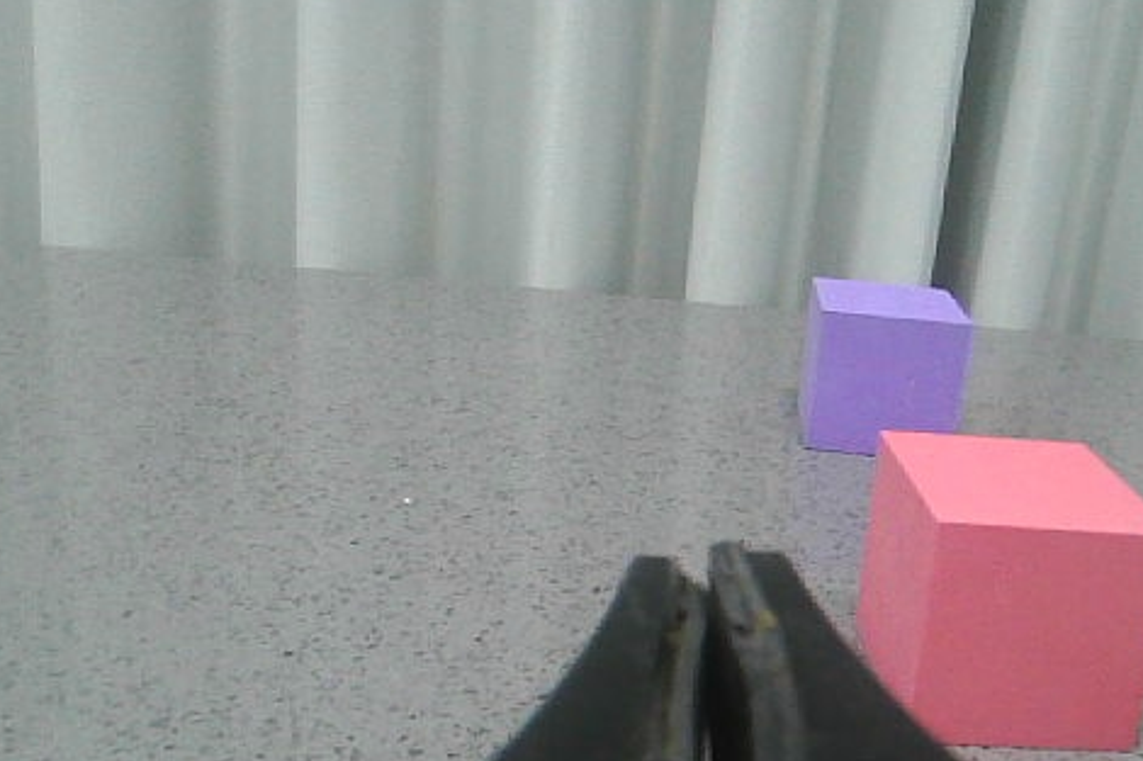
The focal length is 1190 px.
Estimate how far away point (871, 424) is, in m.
0.486
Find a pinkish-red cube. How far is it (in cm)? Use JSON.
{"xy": [1010, 589], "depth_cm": 28.7}
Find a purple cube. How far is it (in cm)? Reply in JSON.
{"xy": [886, 363], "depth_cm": 47.8}
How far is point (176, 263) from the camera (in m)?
0.683
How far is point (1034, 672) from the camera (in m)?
0.295
